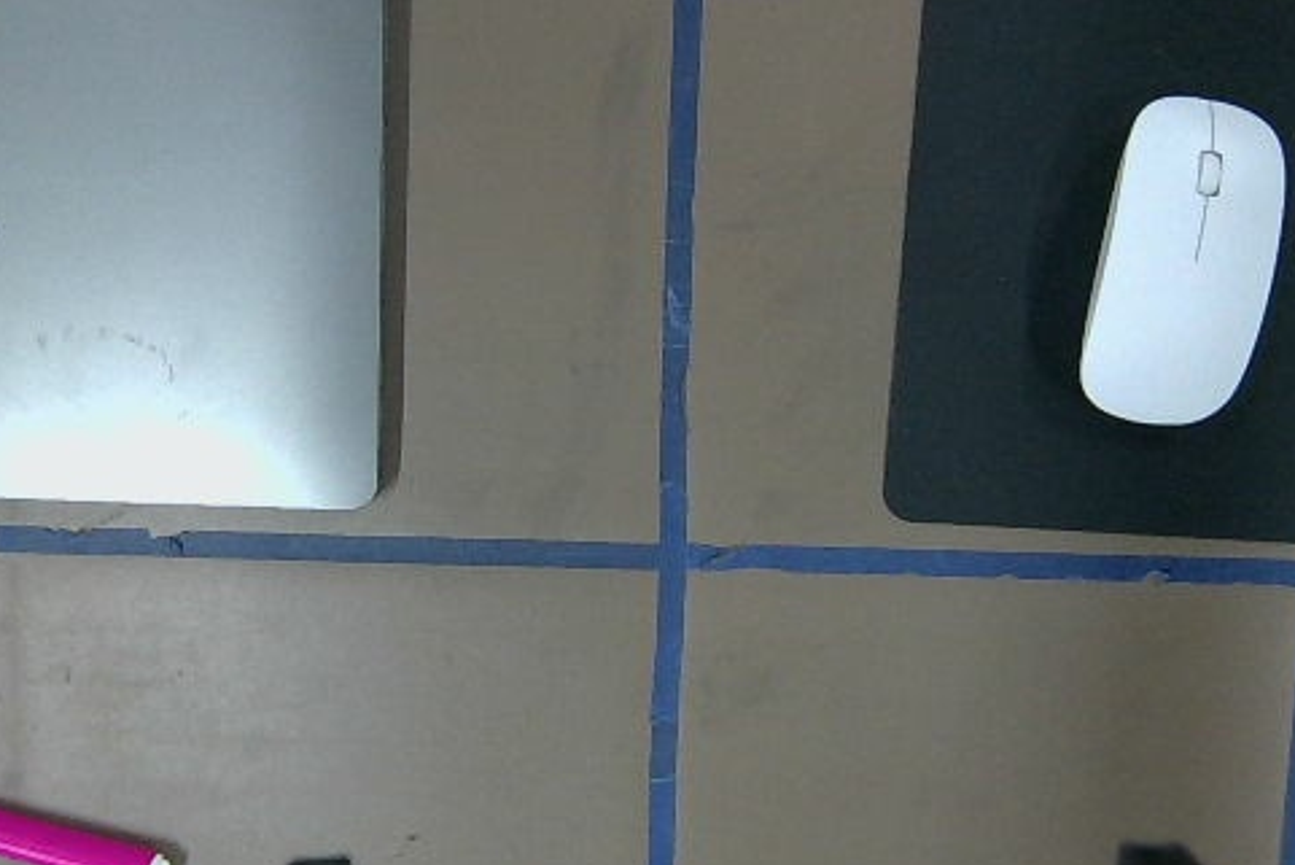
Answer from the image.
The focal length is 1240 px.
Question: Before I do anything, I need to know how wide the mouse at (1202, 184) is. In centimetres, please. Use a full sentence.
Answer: A grasp on the mouse at (1202, 184) requires a jaw opening of about 6.0 cm.

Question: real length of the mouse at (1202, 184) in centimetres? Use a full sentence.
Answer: The estimate for the length of the mouse at (1202, 184) is 11.2 cm.

